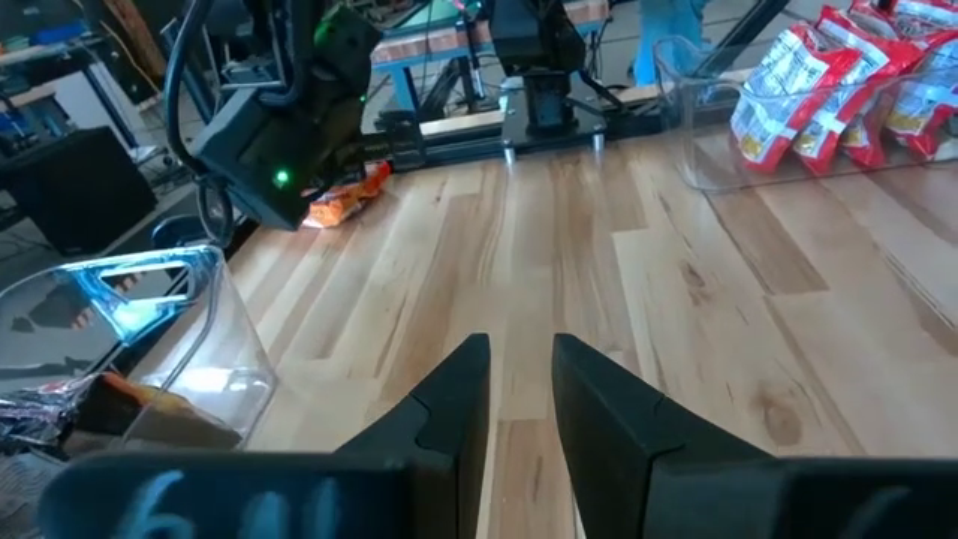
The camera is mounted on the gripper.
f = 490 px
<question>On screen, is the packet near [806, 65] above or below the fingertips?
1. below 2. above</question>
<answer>2</answer>
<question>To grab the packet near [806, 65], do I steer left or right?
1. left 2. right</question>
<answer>2</answer>
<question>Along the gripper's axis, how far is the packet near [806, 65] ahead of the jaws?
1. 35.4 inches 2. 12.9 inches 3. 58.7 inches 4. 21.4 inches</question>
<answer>2</answer>
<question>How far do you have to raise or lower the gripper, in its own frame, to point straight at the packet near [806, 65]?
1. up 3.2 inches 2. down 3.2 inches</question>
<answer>1</answer>
